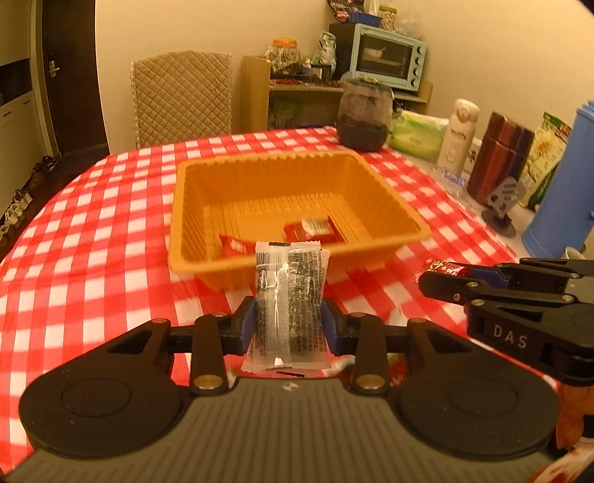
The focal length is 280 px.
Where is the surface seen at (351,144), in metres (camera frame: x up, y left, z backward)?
(0.205, -0.140, -0.601)

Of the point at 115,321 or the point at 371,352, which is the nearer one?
the point at 371,352

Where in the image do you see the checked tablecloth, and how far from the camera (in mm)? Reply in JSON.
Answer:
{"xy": [92, 222], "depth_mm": 346}

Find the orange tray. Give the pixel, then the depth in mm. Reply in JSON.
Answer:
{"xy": [297, 174], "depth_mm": 408}

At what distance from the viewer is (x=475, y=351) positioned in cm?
6.3

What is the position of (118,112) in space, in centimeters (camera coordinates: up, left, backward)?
(60.0, 84.1, -107.2)

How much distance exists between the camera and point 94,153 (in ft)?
7.417

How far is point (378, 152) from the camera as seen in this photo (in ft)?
1.995

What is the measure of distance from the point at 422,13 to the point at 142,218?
160.9 cm

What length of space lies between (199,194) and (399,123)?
53.0cm

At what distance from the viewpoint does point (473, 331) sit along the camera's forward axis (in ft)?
0.367

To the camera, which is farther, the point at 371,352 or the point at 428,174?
the point at 428,174

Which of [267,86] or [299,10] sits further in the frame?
[299,10]

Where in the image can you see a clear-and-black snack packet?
(289, 303)

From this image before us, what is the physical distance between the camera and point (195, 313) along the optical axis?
255 millimetres

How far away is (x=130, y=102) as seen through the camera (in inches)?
42.24

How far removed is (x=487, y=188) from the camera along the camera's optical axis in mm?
468

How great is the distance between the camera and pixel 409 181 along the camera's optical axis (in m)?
0.508

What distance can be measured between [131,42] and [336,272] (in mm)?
1344

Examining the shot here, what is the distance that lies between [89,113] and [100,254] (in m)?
2.864
